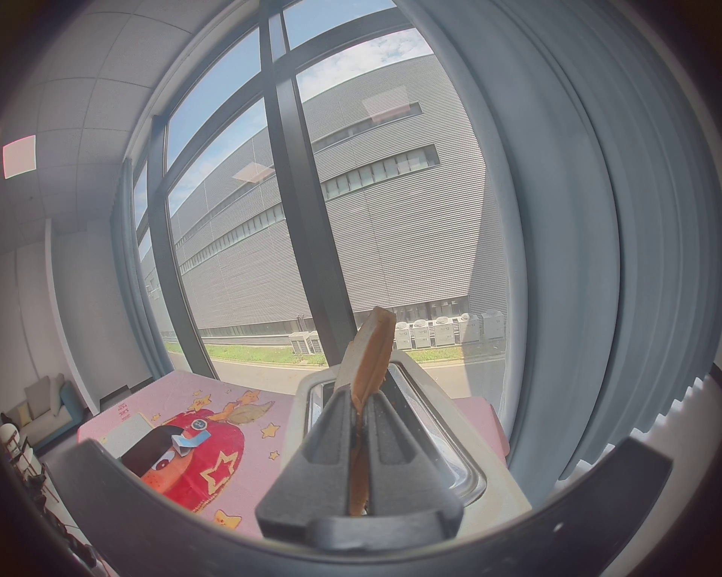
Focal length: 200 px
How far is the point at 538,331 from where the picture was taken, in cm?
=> around 34.4 cm
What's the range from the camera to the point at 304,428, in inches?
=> around 5.2 in
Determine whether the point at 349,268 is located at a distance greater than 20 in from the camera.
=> yes
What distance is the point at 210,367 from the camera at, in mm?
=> around 1348 mm
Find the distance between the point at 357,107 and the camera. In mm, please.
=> around 566 mm
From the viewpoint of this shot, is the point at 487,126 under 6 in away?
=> no
